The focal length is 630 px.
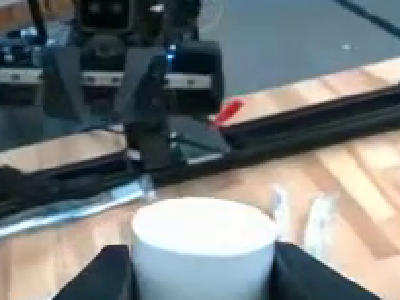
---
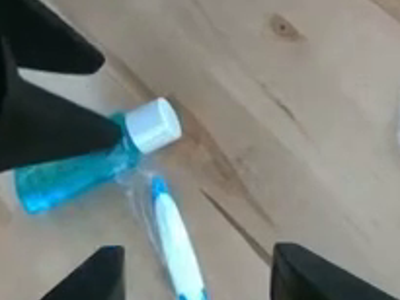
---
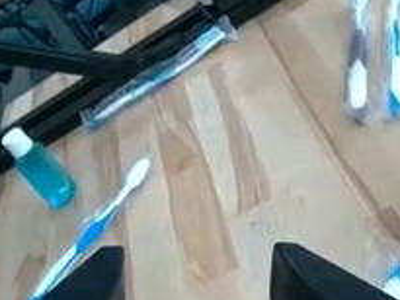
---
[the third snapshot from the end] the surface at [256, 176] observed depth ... 71 cm
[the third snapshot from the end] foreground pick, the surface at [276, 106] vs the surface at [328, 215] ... the surface at [328, 215]
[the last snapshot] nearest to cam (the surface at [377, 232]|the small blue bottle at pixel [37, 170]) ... the surface at [377, 232]
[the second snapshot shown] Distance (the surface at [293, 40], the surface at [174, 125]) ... 7 cm
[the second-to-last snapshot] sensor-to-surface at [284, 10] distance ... 32 cm
